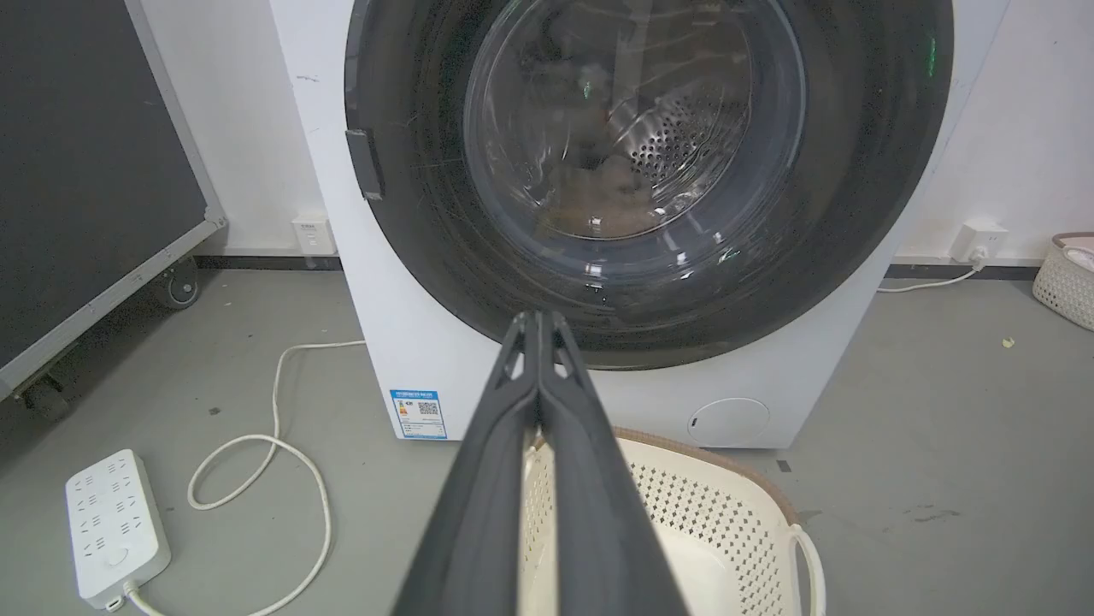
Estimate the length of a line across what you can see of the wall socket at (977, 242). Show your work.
Real size: about 12.0 cm
Edge pixels: (968, 262), (990, 219)
Size in the image = sqrt((990 - 968)^2 + (262 - 219)^2) = 48 px
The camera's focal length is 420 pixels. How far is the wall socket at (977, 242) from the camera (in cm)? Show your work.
Depth = focal length * real size / size in the image = 420 * 12.0 / 48 = 105.0 cm
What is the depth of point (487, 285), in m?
0.447
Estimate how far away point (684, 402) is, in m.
0.580
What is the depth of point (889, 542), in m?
0.542
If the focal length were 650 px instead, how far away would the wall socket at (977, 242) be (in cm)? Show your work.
Depth = focal length * real size / size in the image = 650 * 12.0 / 48 = 162.5 cm
